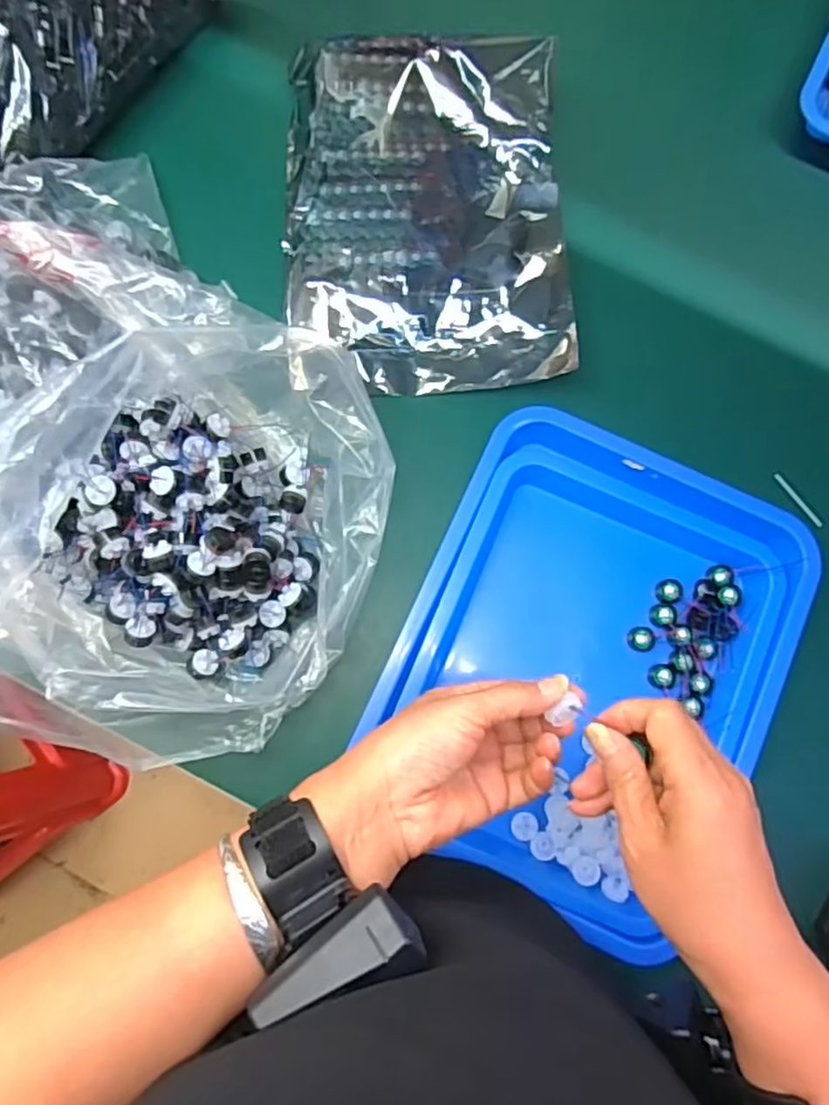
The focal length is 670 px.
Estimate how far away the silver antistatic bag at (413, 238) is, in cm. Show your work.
Endpoints: (420, 36), (420, 397)
True size ≈ 32.9 cm
Apparent size = 397 − 36 = 361 px
Depth = focal length × true size ÷ apparent size = 670 × 32.9 ÷ 361 = 61.1 cm
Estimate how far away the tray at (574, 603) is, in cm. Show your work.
Endpoints: (683, 465), (500, 873)
True size ≈ 37.4 cm
Apparent size = √((683 − 500)² + (873 − 465)²) = 447 px
Depth = focal length × true size ÷ apparent size = 670 × 37.4 ÷ 447 = 56.1 cm
